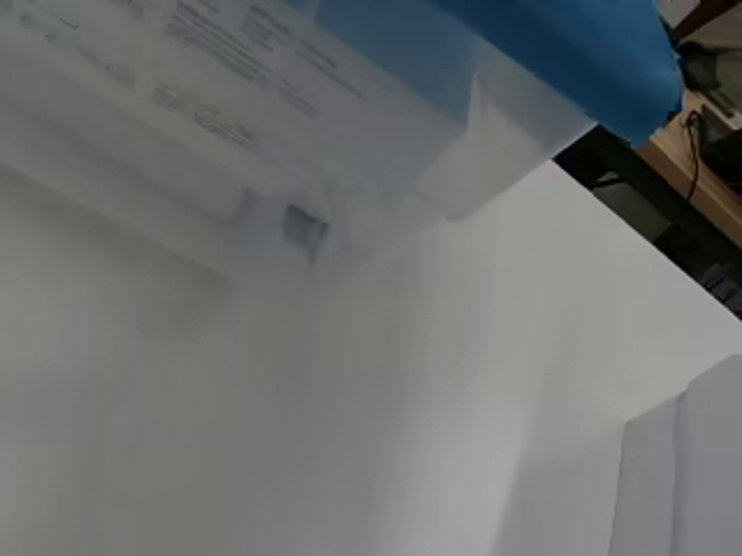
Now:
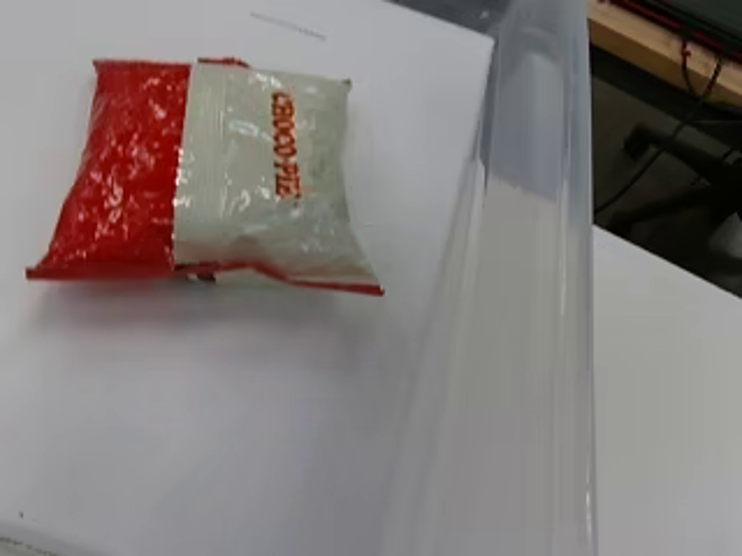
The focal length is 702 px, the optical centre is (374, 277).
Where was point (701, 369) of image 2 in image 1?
[562, 216]
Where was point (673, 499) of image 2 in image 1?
[542, 281]
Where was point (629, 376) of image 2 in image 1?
[517, 204]
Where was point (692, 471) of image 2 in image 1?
[554, 269]
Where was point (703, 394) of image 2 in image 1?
[563, 230]
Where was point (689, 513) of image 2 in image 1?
[552, 291]
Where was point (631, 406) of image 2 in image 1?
[518, 221]
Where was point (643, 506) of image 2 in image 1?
[524, 278]
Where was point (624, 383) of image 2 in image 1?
[514, 207]
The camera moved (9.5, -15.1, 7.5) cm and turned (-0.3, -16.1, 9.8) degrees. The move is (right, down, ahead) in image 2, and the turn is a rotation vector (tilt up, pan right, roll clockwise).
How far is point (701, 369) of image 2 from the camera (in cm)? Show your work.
Same point in image 1: (562, 216)
Lens distortion: small
With the camera's turn undone = (562, 216) rotated by (0.3, 16.1, -9.8) degrees = (780, 151)
Disparity in y = 151 - 369 = -218 px
Pixels from centre = 151 - 277 = -126 px
Depth = (focal length × move down - pixels from centre × move ahead) / disparity = (702 × (-15.1) - (-126) × 7.5) / (-218) = (-10600.2 - (-945)) / (-218) = -9655.2 / (-218) = 44.3 cm
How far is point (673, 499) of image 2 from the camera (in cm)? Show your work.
Same point in image 1: (542, 281)
Lens distortion: small
With the camera's turn undone = (542, 281) rotated by (0.3, 16.1, -9.8) degrees = (769, 227)
Disparity in y = 227 - 499 = -272 px
Pixels from centre = 227 - 277 = -50 px
Depth = (focal length × move down - pixels from centre × move ahead) / disparity = (702 × (-15.1) - (-50) × 7.5) / (-272) = (-10600.2 - (-375)) / (-272) = -10225.2 / (-272) = 37.6 cm
